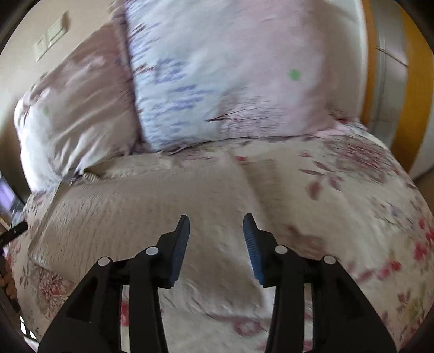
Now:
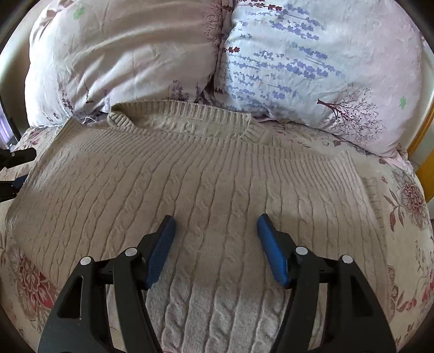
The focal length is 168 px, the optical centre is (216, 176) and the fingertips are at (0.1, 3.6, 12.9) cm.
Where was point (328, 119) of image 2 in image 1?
[222, 129]
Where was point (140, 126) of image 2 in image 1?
[103, 178]
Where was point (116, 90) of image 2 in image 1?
[83, 159]
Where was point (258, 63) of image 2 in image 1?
[155, 114]
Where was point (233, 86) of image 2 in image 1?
[148, 136]
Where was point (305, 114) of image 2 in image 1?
[202, 134]
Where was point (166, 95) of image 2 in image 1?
[111, 155]
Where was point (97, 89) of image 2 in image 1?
[72, 160]
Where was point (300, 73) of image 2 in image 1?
[183, 108]
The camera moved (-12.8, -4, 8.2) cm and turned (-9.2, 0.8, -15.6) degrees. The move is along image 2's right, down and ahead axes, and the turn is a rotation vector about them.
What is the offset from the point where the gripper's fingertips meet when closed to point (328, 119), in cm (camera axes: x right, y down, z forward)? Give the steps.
In image 1: (222, 129)
Lens distortion: too large to triangulate
Depth ≈ 19.7 cm
Right of the camera ≈ 16.7 cm
Down from the camera ≈ -8.6 cm
From the fingertips = (right, down, depth) − fingertips = (16.7, -8.6, 19.7) − (0.1, 3.6, 12.9) = (16.6, -12.2, 6.8) cm
Would the fingertips close on that exact spot? no
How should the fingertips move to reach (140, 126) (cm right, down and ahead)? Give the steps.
In image 1: (103, 178)
Lens distortion: too large to triangulate
Depth ≈ 20.1 cm
Right of the camera ≈ -10.2 cm
Down from the camera ≈ -6.7 cm
From the fingertips = (right, down, depth) − fingertips = (-10.2, -6.7, 20.1) − (0.1, 3.6, 12.9) = (-10.3, -10.3, 7.2) cm
Would the fingertips close on that exact spot? no
